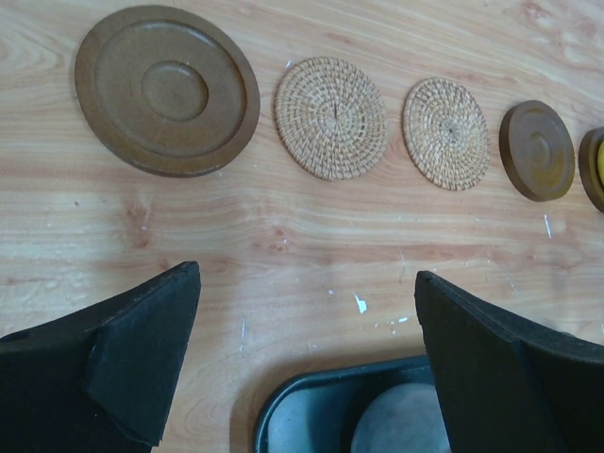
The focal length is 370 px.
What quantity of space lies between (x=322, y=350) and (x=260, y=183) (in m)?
0.13

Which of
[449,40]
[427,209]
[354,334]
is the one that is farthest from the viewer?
[449,40]

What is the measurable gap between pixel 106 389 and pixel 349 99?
264 millimetres

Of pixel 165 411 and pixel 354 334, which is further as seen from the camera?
pixel 354 334

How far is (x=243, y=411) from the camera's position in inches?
9.24

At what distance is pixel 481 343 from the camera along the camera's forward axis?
91 mm

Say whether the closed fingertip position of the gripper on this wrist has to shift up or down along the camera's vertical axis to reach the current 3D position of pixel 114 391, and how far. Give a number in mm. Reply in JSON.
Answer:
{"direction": "down", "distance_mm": 19}

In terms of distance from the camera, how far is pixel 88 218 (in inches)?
8.23

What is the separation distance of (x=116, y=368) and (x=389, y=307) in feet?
0.77

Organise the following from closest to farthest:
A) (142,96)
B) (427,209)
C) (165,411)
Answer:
(165,411) < (142,96) < (427,209)

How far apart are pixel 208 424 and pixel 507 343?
0.20 metres

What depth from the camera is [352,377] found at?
25.1 cm

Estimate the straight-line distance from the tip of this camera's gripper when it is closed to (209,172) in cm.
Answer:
12.4

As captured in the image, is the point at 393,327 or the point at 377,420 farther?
the point at 393,327

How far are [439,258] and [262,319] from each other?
0.546 feet

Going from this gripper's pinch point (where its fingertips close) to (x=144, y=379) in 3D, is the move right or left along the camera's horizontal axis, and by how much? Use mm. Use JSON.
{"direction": "left", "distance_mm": 44}

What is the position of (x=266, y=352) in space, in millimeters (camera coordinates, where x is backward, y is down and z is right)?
(-245, 82, -27)

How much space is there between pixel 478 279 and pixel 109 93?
1.067 ft

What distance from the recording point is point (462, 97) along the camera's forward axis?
350 mm

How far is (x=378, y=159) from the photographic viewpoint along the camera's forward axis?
0.30 meters

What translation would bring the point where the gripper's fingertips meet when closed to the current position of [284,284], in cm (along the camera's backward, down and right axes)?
(-10.7, 1.9, -1.5)

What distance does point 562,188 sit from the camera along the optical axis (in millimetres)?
395

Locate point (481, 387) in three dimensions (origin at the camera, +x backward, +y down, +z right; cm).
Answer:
(-9.0, 3.9, 4.3)

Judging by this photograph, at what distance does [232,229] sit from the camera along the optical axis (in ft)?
0.80

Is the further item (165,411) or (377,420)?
(377,420)

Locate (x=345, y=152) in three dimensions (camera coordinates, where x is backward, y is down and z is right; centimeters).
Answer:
(-28.5, -6.0, 2.9)

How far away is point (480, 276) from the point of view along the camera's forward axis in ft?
1.12
